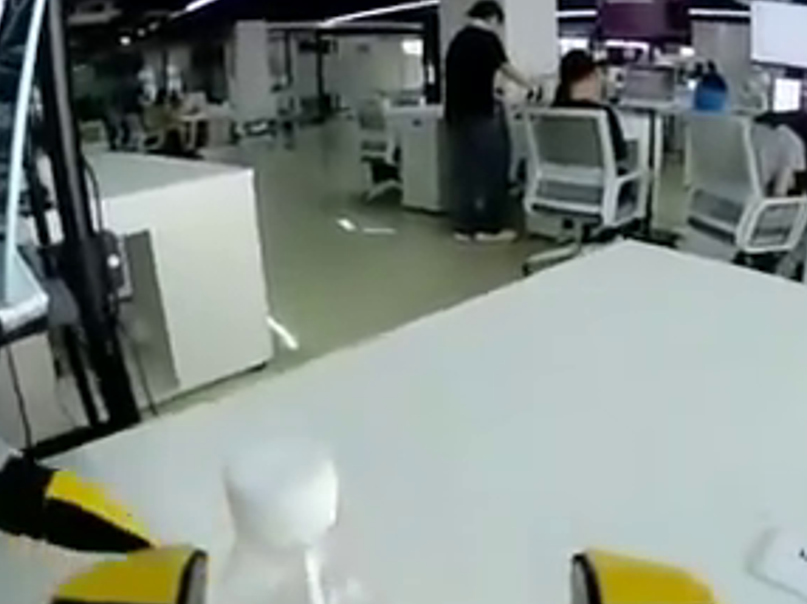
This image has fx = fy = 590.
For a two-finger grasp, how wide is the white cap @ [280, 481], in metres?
It's about 0.029m across.

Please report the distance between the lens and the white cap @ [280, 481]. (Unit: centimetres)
Maybe 15.2cm.

